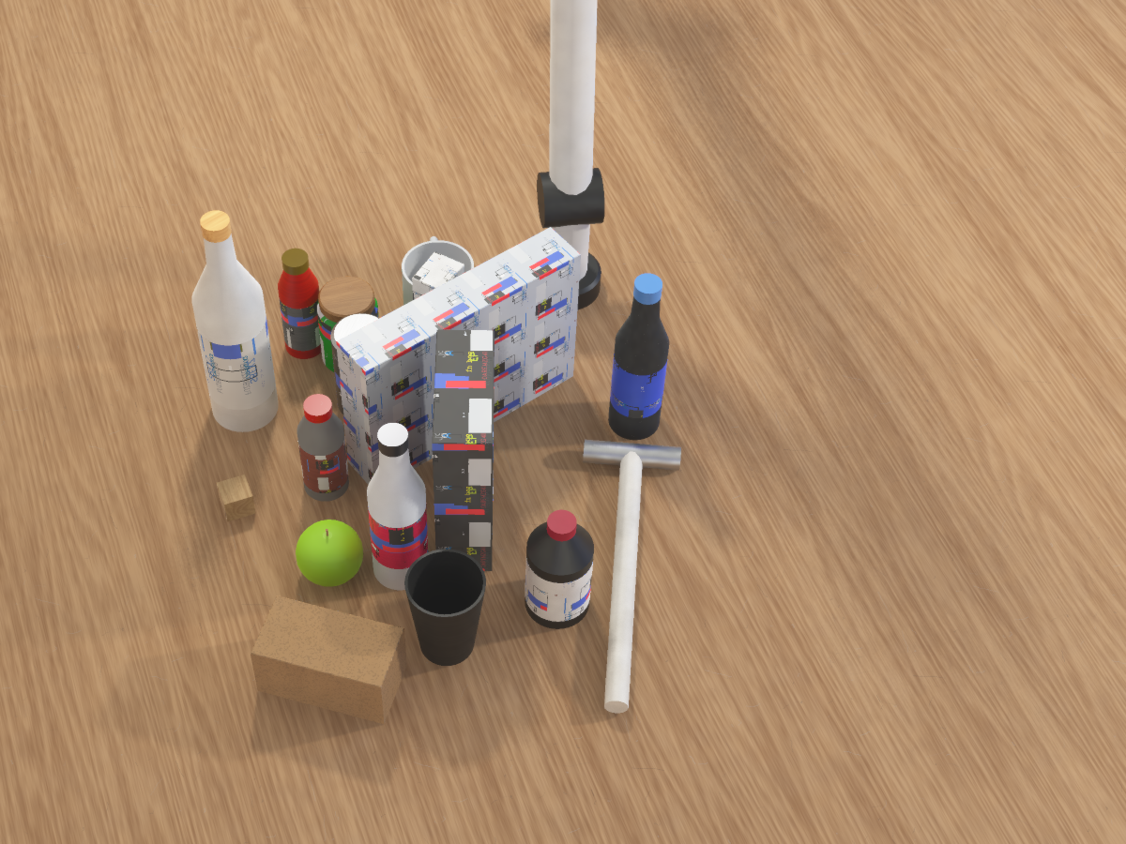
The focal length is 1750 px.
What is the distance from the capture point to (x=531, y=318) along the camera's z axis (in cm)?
194.4

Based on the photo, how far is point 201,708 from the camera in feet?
5.86

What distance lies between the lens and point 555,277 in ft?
6.30

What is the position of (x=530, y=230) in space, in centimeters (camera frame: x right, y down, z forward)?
(-4.1, -24.5, 223.7)

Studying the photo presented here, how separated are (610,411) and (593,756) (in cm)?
43.2

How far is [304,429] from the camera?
1.88m

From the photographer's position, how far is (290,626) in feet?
5.79

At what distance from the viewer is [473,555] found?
188.2 cm

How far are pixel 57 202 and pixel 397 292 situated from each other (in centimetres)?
46.3

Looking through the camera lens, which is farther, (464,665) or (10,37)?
(10,37)

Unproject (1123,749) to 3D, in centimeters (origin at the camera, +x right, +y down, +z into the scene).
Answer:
(57.4, 33.6, 179.6)

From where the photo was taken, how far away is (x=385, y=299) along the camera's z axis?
7.060 feet

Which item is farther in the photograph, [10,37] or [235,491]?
[10,37]

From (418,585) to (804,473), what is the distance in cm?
48.5

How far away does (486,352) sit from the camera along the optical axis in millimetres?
1807

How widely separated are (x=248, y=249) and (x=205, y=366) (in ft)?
0.96
